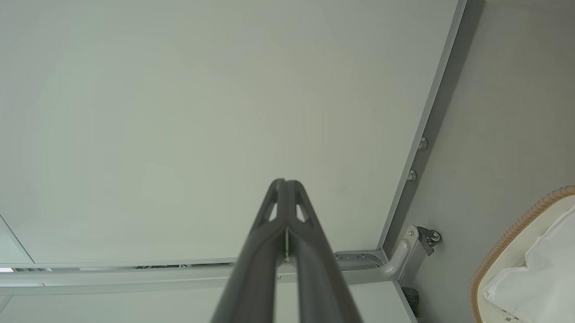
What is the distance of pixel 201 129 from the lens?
2.070 ft

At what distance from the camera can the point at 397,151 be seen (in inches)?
28.68

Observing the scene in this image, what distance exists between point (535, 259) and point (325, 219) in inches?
20.50

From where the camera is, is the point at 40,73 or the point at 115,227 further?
the point at 115,227

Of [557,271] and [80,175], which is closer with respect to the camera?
[557,271]

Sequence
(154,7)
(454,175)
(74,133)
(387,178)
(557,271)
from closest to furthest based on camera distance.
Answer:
(557,271)
(154,7)
(74,133)
(454,175)
(387,178)

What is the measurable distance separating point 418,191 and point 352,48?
0.494 meters

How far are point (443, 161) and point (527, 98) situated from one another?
25.7cm

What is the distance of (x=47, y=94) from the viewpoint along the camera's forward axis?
529mm

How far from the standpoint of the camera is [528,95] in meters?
0.481

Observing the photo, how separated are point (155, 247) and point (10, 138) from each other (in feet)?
1.507

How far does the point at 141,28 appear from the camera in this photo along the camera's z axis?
0.507 m

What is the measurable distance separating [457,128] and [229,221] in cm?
65.7

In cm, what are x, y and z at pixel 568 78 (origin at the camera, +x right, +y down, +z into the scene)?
(44.2, -13.1, 41.2)

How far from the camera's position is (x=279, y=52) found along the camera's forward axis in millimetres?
567

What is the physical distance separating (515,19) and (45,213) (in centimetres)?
118.3

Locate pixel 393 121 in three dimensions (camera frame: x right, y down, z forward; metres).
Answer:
(0.268, -0.102, 0.678)

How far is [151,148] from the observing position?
0.632 metres

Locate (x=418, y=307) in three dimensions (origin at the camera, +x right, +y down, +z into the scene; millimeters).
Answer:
(408, 458, 825)

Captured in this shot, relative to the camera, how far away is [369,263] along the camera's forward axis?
90.5 centimetres

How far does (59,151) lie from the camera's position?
23.48 inches

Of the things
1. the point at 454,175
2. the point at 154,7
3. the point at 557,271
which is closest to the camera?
the point at 557,271

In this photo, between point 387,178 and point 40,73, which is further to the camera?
point 387,178
